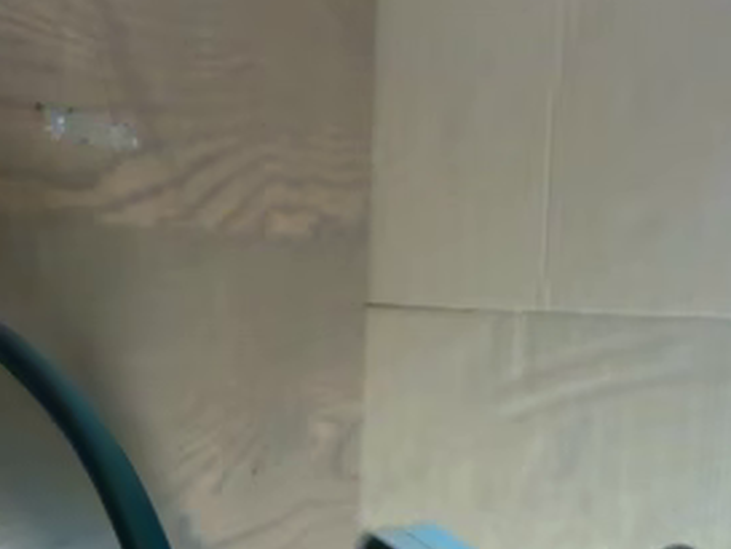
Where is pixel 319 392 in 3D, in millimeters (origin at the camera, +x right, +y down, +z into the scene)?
(-42, 106, 783)

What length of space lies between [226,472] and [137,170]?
233mm

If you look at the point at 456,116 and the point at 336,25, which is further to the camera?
the point at 456,116

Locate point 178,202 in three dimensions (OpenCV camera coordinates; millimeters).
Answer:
(-113, -44, 519)

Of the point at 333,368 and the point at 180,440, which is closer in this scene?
the point at 180,440

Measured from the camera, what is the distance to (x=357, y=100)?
34.20 inches

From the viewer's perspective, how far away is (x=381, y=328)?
0.92 m

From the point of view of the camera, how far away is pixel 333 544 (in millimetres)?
845

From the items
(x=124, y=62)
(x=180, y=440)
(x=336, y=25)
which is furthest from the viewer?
(x=336, y=25)

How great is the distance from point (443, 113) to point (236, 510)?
0.46 metres

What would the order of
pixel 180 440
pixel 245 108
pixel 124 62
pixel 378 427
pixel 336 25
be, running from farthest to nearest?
1. pixel 378 427
2. pixel 336 25
3. pixel 245 108
4. pixel 180 440
5. pixel 124 62

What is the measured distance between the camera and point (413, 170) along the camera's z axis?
908 millimetres

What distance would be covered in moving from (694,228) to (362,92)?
323 millimetres

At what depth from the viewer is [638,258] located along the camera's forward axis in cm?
85.9

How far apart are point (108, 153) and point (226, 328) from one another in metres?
0.18

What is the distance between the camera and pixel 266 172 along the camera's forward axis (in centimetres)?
65.0

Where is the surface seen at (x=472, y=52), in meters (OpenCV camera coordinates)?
(0.097, -0.212, 0.894)

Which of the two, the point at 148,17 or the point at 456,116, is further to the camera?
the point at 456,116

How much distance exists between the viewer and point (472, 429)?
2.937 ft

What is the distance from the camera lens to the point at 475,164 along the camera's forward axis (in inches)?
35.18

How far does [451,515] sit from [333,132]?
1.316ft

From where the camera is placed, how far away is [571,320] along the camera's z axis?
873mm

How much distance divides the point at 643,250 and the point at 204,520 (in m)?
0.49
